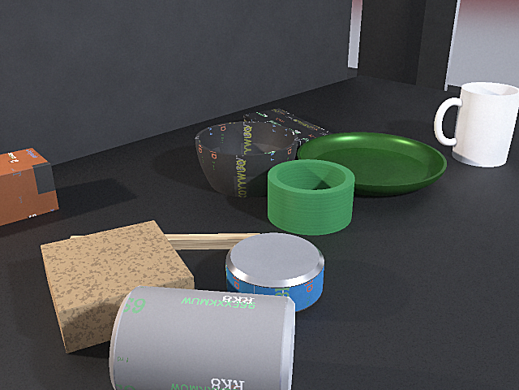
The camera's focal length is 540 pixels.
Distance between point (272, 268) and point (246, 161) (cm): 19.6
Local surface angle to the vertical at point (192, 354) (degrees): 36
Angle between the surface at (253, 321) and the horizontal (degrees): 20
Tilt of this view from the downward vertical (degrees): 65
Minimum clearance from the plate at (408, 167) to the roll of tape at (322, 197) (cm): 0.6
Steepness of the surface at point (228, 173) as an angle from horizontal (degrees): 77
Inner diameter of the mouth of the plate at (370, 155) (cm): 18.5
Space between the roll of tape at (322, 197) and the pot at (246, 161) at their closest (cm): 0.7
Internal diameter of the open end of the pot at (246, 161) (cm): 11.8
